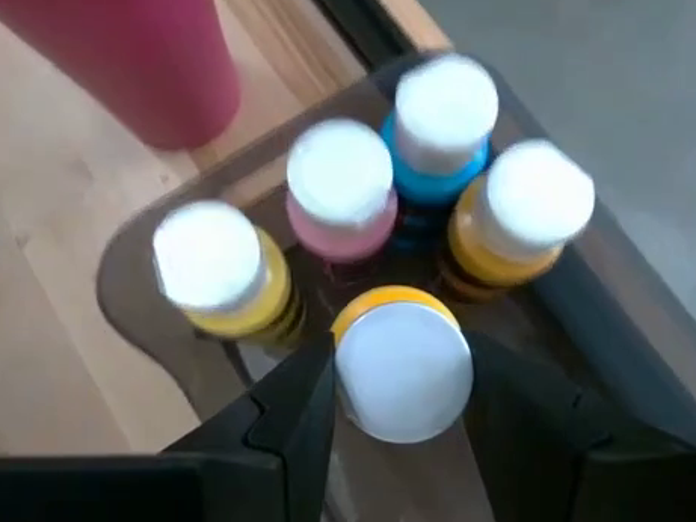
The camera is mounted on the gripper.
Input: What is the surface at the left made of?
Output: light wood
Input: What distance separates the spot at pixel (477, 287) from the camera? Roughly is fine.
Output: 166 mm.
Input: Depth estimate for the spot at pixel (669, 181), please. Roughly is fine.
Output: 1135 mm.
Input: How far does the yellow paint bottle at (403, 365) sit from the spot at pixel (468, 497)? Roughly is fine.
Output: 141 mm.
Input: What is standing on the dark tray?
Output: bottles
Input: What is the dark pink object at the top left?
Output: a plain cup
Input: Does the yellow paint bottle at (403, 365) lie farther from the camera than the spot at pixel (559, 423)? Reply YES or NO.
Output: YES.
